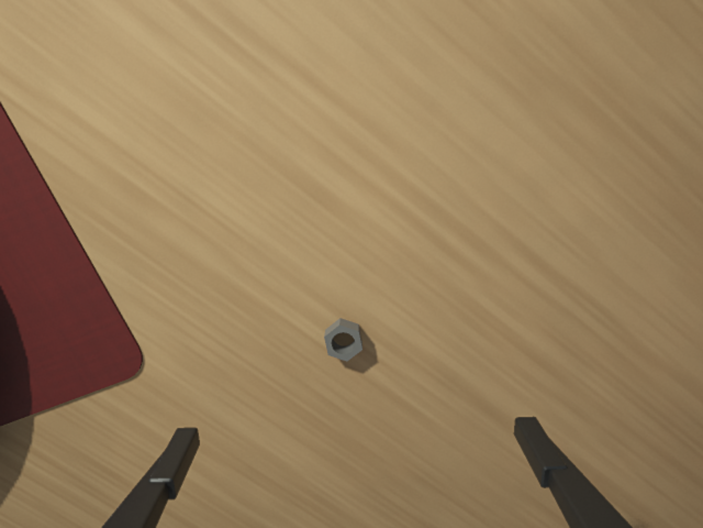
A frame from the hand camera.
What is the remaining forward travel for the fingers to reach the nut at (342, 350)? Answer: ~7.2 cm
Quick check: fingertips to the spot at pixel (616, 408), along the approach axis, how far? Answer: ~7.2 cm
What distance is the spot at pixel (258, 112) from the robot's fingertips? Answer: ~13.1 cm
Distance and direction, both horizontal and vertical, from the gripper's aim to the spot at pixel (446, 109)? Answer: 3.8 cm to the right, 9.8 cm up
